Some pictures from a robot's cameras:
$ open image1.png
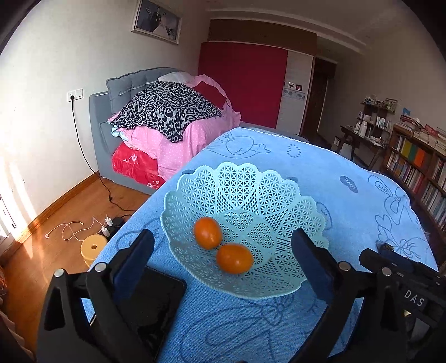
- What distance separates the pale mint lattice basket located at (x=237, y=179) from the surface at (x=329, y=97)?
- 556.7 centimetres.
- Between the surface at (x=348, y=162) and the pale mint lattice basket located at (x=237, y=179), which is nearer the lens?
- The pale mint lattice basket located at (x=237, y=179).
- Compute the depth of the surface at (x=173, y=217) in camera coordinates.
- 20.0 centimetres.
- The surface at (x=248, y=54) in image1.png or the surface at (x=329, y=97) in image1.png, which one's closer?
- The surface at (x=248, y=54) in image1.png.
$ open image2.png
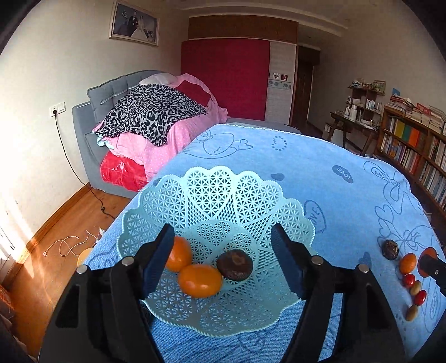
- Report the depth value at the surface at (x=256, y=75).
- 283.1 centimetres.
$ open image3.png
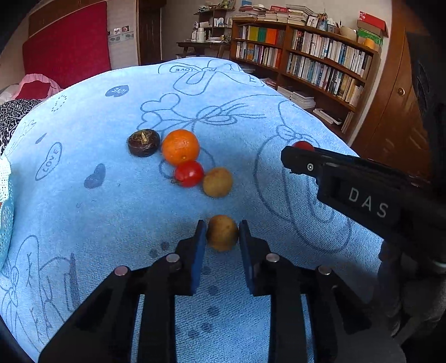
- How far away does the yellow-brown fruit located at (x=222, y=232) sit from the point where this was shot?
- 11.7 centimetres.
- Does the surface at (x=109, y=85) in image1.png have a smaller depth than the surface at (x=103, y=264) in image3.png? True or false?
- False.
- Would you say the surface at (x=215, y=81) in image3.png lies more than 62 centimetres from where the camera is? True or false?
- False.
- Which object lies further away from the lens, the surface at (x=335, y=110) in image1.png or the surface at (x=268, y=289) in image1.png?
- The surface at (x=335, y=110) in image1.png.
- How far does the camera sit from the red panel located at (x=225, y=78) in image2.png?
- 295.4 centimetres.
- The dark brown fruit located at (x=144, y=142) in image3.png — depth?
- 17.5 centimetres.
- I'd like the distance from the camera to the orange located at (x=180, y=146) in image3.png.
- 16.0 centimetres.
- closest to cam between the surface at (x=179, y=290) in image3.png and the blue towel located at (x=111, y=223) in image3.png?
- The surface at (x=179, y=290) in image3.png.
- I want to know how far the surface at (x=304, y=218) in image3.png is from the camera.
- 15.2 centimetres.
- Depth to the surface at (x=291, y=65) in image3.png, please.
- 122.0 centimetres.
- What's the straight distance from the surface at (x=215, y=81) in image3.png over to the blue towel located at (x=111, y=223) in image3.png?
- 35.2 centimetres.
